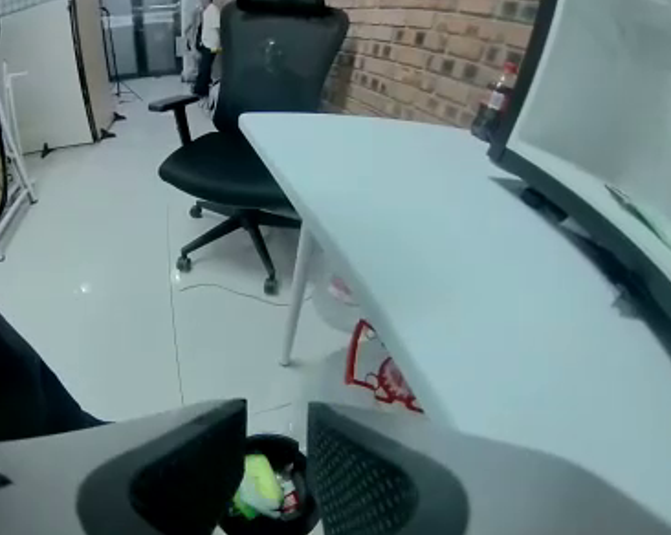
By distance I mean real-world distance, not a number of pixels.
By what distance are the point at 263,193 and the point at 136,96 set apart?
4043mm

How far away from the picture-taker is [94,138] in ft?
5.579

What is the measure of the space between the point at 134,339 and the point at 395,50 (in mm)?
1342

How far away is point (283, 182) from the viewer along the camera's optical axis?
22.9 centimetres

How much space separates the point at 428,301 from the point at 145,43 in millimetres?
6287

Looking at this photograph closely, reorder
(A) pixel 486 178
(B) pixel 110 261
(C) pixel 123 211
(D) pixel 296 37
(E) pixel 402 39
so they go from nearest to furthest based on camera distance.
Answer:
(A) pixel 486 178 → (E) pixel 402 39 → (D) pixel 296 37 → (B) pixel 110 261 → (C) pixel 123 211

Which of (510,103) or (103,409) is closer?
(510,103)

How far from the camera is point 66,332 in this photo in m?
0.696

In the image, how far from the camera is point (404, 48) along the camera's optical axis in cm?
75.5

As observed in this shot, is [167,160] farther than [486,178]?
Yes

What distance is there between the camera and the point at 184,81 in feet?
12.738

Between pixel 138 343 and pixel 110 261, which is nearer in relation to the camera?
pixel 138 343

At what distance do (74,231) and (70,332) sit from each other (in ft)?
2.161

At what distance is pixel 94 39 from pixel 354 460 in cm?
320.8

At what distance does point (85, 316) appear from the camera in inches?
30.05

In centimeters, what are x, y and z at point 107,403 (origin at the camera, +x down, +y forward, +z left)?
(43.1, 60.7, 67.4)

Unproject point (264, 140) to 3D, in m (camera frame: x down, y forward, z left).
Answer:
(-0.141, 0.278, 0.074)

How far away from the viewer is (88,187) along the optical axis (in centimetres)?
128.2

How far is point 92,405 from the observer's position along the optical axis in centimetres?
58.5

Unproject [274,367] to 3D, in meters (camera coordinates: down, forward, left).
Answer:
(0.329, 0.851, 0.193)

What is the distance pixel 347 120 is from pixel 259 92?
79.6 centimetres

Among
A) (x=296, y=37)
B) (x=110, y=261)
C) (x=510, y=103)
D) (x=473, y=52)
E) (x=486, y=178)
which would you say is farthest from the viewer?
(x=110, y=261)

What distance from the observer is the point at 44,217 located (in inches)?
40.12
